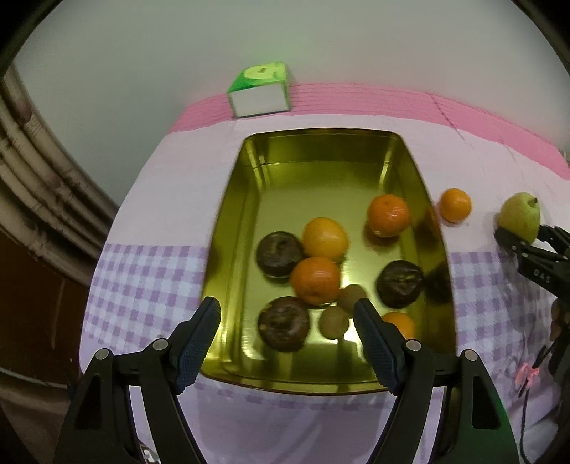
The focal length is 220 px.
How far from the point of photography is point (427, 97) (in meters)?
0.311

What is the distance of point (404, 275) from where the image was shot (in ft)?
0.484

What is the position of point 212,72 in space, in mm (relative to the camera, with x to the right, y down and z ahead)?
(-156, -364, 349)

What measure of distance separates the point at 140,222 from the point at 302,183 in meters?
0.216

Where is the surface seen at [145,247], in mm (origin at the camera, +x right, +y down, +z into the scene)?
(-168, 7, 225)

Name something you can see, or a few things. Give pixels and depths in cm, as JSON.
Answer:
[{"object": "gold-lined toffee tin", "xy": [235, 228], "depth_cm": 20.2}]

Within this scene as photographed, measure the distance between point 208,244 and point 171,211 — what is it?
0.082m

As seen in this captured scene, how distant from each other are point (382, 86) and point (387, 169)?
0.912 feet

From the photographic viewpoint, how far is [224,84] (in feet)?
1.245

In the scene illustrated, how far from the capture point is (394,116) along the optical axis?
284 mm

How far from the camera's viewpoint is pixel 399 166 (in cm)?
20.3

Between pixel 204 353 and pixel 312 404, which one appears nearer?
pixel 204 353

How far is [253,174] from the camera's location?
24.4 cm

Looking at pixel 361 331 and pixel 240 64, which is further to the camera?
pixel 240 64

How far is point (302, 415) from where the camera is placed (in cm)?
12.9

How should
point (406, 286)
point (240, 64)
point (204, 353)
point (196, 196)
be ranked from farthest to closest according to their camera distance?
point (240, 64) > point (196, 196) > point (406, 286) > point (204, 353)

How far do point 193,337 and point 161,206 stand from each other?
0.766 feet

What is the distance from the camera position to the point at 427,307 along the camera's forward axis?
14.8 cm
